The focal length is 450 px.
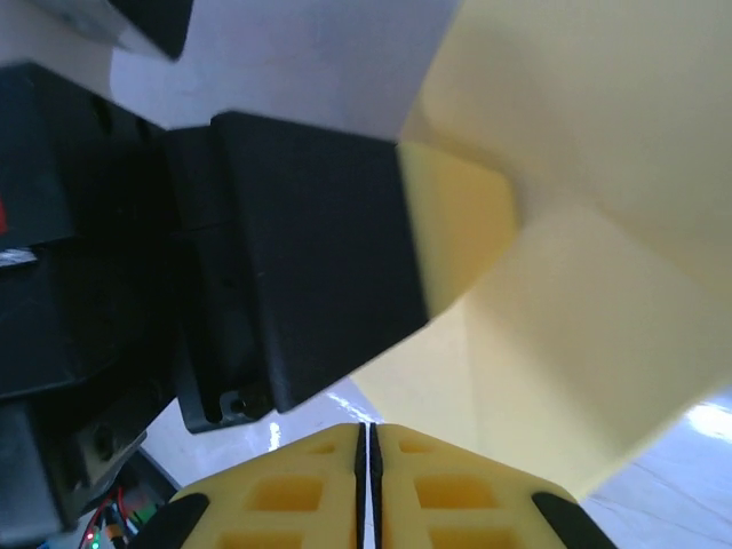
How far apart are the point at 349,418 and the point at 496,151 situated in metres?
0.113

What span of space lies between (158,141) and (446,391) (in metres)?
0.107

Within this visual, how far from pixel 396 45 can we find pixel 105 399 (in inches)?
4.33

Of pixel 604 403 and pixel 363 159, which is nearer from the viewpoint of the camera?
pixel 363 159

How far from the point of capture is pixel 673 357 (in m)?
0.100

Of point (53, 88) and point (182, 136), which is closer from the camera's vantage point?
point (53, 88)

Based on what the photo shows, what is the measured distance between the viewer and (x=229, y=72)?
0.166 meters

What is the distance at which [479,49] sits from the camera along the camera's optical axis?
0.357ft

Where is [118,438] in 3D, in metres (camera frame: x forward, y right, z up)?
(0.079, -0.043, -0.029)

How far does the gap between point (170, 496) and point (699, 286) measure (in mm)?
332

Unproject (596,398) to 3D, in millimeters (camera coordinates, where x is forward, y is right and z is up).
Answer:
(113, 60, -31)

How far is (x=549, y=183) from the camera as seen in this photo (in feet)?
0.351

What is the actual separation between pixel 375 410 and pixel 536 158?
10.3 cm

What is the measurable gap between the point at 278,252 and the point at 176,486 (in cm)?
29.3

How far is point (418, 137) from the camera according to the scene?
0.125 m

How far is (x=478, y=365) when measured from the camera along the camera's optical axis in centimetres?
13.2

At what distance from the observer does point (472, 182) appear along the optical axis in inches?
3.79

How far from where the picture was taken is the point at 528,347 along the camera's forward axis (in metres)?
0.121

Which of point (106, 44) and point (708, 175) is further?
point (106, 44)

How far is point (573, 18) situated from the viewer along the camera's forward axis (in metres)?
0.095

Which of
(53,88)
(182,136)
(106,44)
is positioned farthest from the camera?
(106,44)

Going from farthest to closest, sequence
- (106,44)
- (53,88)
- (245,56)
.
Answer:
(245,56) > (106,44) > (53,88)

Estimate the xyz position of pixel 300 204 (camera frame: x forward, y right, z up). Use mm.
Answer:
(82, -11, 13)
